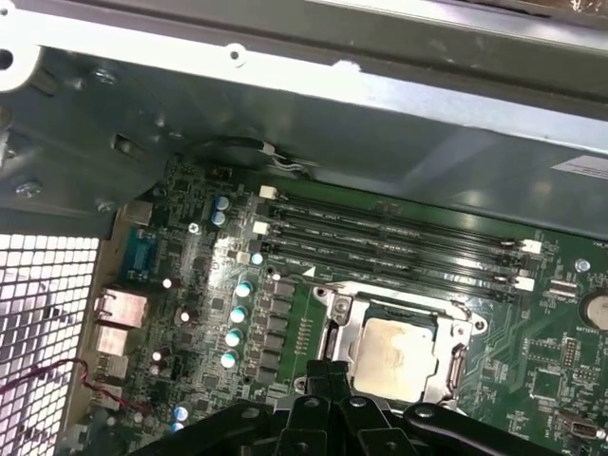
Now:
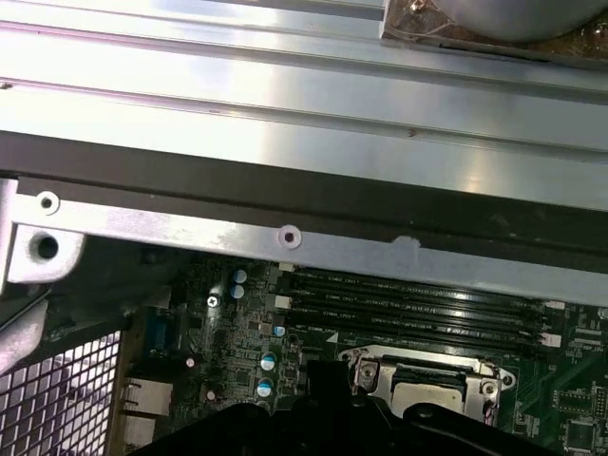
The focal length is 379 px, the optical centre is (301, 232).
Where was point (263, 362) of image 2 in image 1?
[238, 288]
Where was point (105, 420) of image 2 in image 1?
[78, 324]
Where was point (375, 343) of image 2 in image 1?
[351, 279]
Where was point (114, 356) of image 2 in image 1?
[91, 263]
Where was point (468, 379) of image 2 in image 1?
[440, 320]
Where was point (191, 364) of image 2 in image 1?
[168, 285]
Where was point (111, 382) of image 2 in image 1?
[86, 288]
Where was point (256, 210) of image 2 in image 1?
[205, 28]
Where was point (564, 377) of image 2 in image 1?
[536, 326]
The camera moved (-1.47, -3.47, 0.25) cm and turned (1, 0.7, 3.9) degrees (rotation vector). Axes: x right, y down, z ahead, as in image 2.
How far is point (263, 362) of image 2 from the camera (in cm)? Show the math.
Same point in image 1: (238, 288)
Lens distortion: small
With the camera's turn undone = (238, 288) rotated by (-1, -0.7, -3.9) degrees = (237, 299)
Disparity in y = 299 - 362 = -63 px
Pixels from centre = 299 - 232 = 67 px
Depth = (focal length * move down - pixels from centre * move ahead) / disparity = (379 * (-3.47) - 67 * 0.25) / (-63) = (-1315.13 - 16.75) / (-63) = -1331.88 / (-63) = 21.1 cm
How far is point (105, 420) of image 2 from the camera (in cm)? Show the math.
Same point in image 1: (78, 324)
Lens distortion: small
With the camera's turn undone = (78, 324) rotated by (-1, -0.7, -3.9) degrees = (78, 347)
Disparity in y = 347 - 420 = -73 px
Pixels from centre = 347 - 232 = 115 px
Depth = (focal length * move down - pixels from centre * move ahead) / disparity = (379 * (-3.47) - 115 * 0.25) / (-73) = (-1315.13 - 28.75) / (-73) = -1343.88 / (-73) = 18.4 cm
